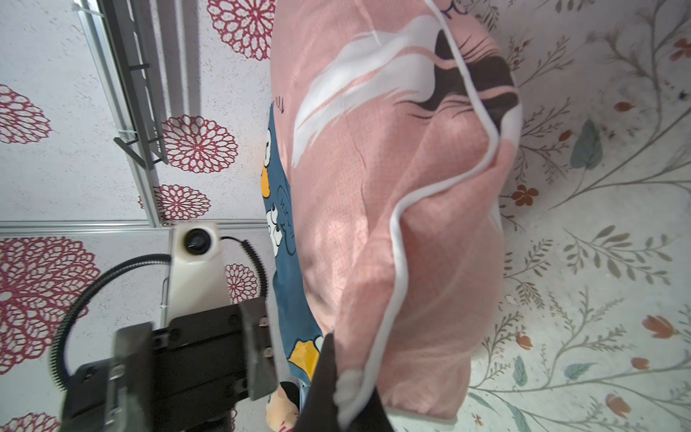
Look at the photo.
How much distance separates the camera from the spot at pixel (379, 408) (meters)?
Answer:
0.061 meters, roughly.
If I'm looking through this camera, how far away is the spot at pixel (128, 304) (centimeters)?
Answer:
76.7 centimeters or so.
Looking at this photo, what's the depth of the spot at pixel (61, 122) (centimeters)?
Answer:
54.0 centimeters.
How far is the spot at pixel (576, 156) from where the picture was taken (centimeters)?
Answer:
Around 17.9 centimeters.
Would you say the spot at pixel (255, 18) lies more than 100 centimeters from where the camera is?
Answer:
no
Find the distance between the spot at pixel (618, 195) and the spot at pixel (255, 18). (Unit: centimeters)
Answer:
About 59.7 centimeters apart.
